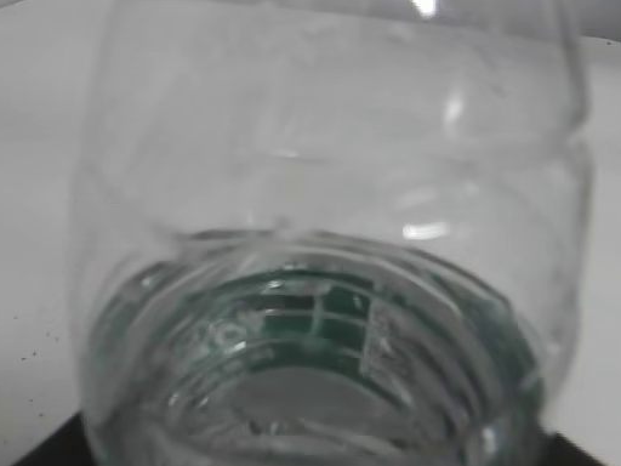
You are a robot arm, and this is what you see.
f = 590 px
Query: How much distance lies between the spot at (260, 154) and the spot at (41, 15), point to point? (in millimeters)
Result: Approximately 329 mm.
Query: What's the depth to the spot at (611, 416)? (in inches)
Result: Approximately 7.8 in.
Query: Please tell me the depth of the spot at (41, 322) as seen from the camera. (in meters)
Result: Approximately 0.207 m.
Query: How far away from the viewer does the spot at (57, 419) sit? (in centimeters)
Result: Approximately 17.4 cm.
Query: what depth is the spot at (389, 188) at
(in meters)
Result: Approximately 0.312 m.
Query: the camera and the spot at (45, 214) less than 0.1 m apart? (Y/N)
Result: N.
